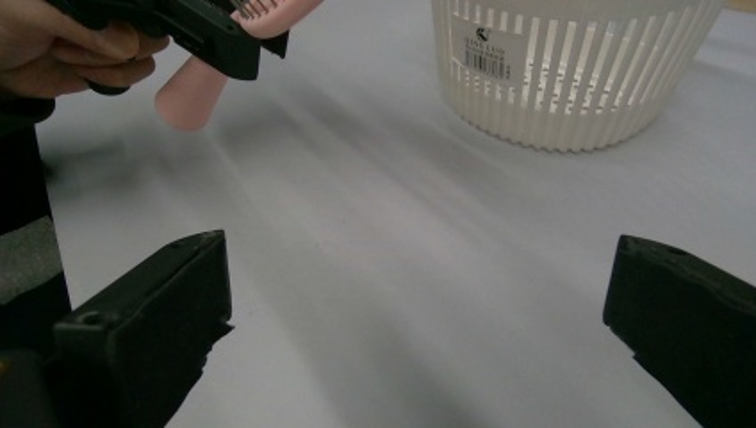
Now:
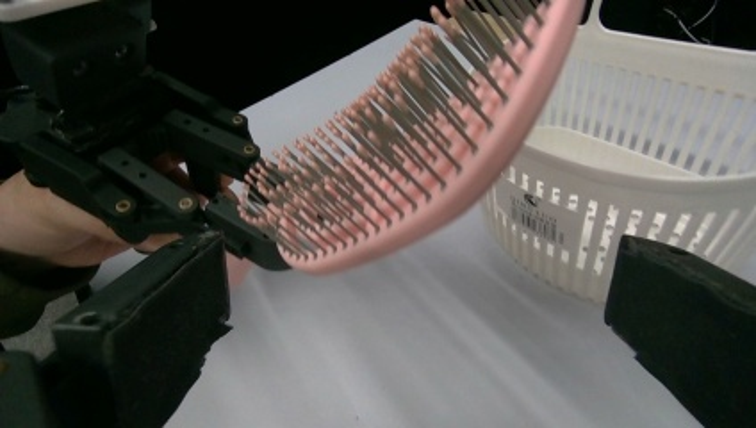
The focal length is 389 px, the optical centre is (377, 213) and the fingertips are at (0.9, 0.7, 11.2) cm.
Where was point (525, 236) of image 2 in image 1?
[476, 84]
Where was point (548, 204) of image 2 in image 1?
[497, 33]
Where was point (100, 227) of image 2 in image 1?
[55, 16]
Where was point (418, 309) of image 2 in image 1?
[374, 163]
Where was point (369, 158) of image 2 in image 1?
out of view
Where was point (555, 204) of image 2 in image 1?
[503, 31]
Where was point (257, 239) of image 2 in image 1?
[221, 32]
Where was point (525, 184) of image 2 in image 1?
[477, 16]
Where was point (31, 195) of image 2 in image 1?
out of view
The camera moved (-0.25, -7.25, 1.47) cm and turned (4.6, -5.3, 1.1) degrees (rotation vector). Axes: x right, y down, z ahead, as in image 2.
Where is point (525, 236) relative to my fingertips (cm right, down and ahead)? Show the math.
In image 1: (476, 84)
Lens distortion: small
Without the rotation = (476, 84) rotated by (-4.6, 5.3, -1.1) degrees = (510, 113)
Disparity in y = 113 - 236 = -123 px
Pixels from centre = 113 - 213 = -100 px
Depth = (focal length * move down - pixels from centre * move ahead) / disparity = (389 * (-7.25) - (-100) * 1.47) / (-123) = (-2820.25 - (-147)) / (-123) = -2673.25 / (-123) = 21.7 cm
Right of the camera = (x - centre x) * depth / focal length = (525 - 377) * 21.7 / 389 = 8.3 cm
Down from the camera = (y - centre y) * depth / focal length = (236 - 213) * 21.7 / 389 = 1.3 cm
Offset = (right, down, depth) - fingertips = (8.3, 1.3, 21.7) - (0.9, 0.7, 11.2) = (7.4, 0.6, 10.5) cm
Would the fingertips close on that exact spot? no
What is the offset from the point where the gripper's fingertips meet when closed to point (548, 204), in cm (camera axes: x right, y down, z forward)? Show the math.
In image 1: (497, 33)
Lens distortion: small
Without the rotation = (497, 33) rotated by (-4.6, 5.3, -1.1) degrees = (530, 62)
Disparity in y = 62 - 204 = -142 px
Pixels from centre = 62 - 213 = -151 px
Depth = (focal length * move down - pixels from centre * move ahead) / disparity = (389 * (-7.25) - (-151) * 1.47) / (-142) = (-2820.25 - (-221.97)) / (-142) = -2598.28 / (-142) = 18.3 cm
Right of the camera = (x - centre x) * depth / focal length = (548 - 377) * 18.3 / 389 = 8.0 cm
Down from the camera = (y - centre y) * depth / focal length = (204 - 213) * 18.3 / 389 = -0.4 cm
Offset = (right, down, depth) - fingertips = (8.0, -0.4, 18.3) - (0.9, 0.7, 11.2) = (7.1, -1.1, 7.1) cm
Would the fingertips close on that exact spot? no
